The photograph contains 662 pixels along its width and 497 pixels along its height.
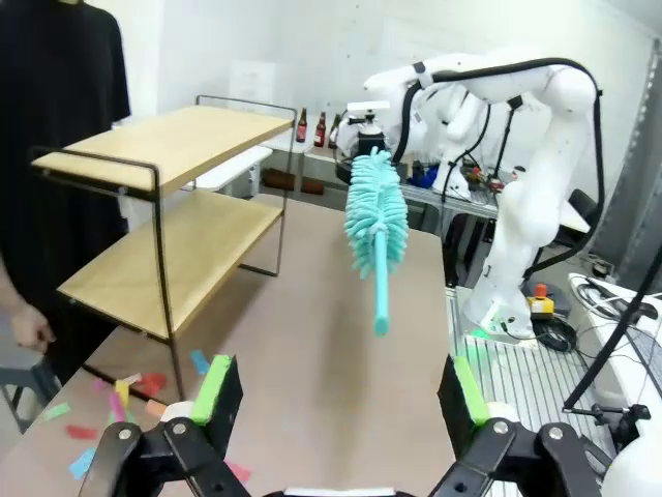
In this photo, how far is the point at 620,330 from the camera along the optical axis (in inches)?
20.60

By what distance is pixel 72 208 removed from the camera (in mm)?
606

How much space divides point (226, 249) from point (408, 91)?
496mm

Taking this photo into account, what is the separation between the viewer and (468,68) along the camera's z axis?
684 mm

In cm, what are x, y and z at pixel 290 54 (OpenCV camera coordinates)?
(-44.0, -192.4, 324.6)

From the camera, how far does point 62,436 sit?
1.250ft

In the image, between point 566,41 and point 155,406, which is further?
point 566,41

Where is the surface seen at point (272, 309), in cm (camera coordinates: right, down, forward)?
(-12.3, 10.6, 72.1)

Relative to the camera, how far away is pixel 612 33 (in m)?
2.48

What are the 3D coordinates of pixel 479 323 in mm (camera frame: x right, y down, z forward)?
(399, 191, 983)

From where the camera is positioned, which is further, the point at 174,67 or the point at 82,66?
the point at 174,67

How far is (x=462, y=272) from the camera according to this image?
2.43 meters

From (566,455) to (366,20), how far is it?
367.5 centimetres

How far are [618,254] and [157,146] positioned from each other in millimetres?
4417

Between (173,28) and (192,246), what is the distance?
1.76m

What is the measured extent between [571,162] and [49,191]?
1.08 meters

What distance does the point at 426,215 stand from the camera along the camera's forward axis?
2786mm

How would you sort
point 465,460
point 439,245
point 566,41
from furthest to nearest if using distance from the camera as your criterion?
1. point 566,41
2. point 439,245
3. point 465,460

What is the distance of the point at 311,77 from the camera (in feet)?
10.97

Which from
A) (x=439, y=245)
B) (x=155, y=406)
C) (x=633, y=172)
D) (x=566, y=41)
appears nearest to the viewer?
(x=155, y=406)

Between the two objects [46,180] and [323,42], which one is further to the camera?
[323,42]

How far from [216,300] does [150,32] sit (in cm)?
171.0

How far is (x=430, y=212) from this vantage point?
274.9 centimetres
